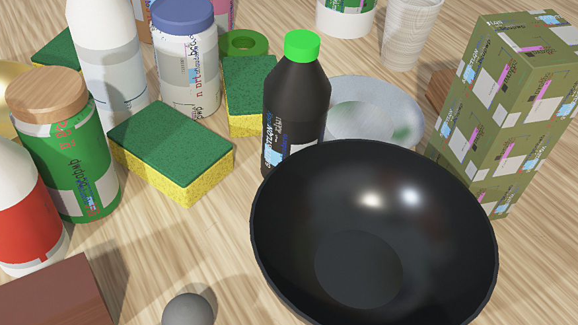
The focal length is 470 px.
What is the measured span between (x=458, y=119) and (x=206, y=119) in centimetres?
27.9

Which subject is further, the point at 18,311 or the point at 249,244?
the point at 249,244

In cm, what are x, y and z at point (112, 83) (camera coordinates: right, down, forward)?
(-17.4, -7.8, 46.6)

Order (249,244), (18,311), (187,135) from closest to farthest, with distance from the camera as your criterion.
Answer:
(18,311) → (249,244) → (187,135)

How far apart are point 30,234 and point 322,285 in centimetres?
24.0

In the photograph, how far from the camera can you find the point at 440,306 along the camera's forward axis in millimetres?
384

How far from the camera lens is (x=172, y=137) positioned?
1.558ft

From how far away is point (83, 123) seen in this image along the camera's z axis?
0.367 m

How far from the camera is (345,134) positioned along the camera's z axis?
1.789 ft

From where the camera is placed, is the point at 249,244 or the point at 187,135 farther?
the point at 187,135

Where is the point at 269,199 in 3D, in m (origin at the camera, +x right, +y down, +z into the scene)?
(-0.017, 0.033, 0.414)

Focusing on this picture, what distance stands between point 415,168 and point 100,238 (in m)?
0.299

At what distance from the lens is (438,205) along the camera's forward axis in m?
0.436

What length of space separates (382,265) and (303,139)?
5.34 inches

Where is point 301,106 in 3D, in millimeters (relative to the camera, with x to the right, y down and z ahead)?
(11, -48, 405)

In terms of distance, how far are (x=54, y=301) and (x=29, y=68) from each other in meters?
0.291

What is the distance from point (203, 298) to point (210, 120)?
0.796 feet

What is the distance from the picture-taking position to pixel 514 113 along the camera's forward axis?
0.358m

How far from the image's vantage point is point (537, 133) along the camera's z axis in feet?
1.265

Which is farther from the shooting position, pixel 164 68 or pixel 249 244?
pixel 164 68

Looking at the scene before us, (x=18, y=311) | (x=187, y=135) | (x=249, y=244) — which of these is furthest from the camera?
(x=187, y=135)

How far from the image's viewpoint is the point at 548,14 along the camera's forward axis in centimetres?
38.0

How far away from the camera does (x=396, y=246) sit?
0.444 meters
